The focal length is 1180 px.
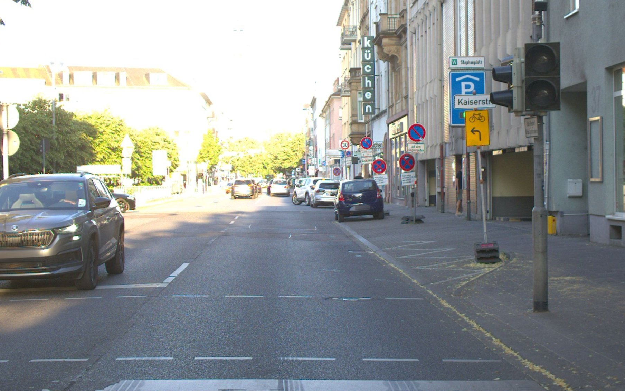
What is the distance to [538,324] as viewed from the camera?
12.3 metres

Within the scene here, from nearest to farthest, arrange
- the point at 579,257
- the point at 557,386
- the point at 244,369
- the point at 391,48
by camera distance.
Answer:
the point at 557,386
the point at 244,369
the point at 579,257
the point at 391,48

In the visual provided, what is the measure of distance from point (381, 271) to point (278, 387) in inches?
450

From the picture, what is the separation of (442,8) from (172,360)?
38494 mm

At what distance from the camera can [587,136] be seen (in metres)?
26.3

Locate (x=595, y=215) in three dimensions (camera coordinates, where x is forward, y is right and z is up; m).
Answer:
(26.32, 6.29, -0.44)

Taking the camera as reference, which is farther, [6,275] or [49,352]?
[6,275]

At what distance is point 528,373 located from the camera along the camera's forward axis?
9.45 metres

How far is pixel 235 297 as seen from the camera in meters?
15.2

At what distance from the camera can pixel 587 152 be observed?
1035 inches

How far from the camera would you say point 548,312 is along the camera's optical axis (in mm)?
12943

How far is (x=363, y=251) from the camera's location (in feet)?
85.1

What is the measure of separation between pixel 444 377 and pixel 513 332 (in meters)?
2.87

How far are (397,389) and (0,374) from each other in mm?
3235

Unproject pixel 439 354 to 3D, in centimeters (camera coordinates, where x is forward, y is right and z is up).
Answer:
(1048, 113, -140)

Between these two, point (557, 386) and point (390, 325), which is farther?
point (390, 325)

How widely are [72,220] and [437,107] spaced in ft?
113

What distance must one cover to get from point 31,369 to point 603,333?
5332 millimetres

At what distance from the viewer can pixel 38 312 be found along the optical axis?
13754 millimetres

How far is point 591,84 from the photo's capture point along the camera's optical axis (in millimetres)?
24239

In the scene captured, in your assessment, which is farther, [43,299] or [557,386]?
[43,299]

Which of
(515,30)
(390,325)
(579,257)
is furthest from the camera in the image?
(515,30)

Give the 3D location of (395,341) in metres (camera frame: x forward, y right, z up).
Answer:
(11.28, 0.79, -1.38)
